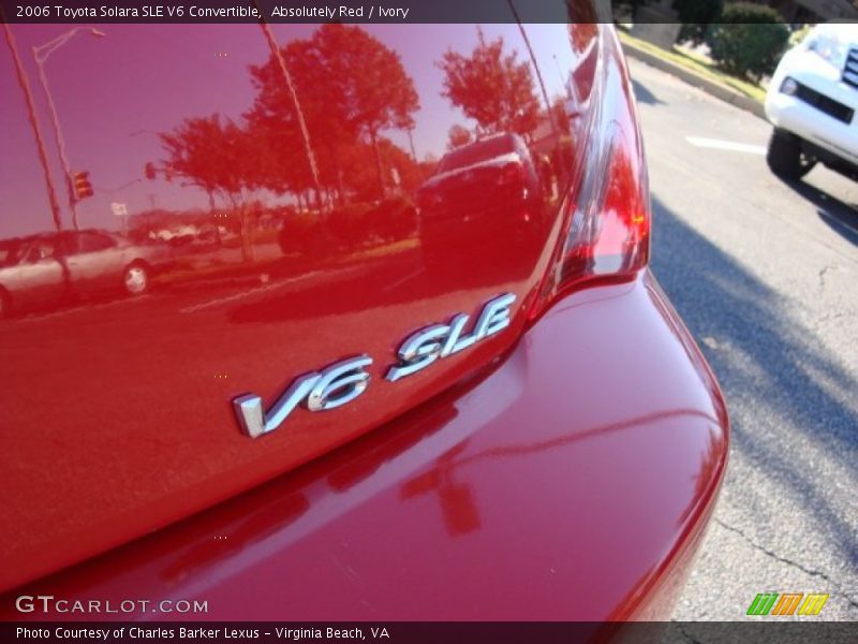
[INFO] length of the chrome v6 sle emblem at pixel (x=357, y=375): 6.7 in
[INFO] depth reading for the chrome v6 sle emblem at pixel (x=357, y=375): 22.1 in
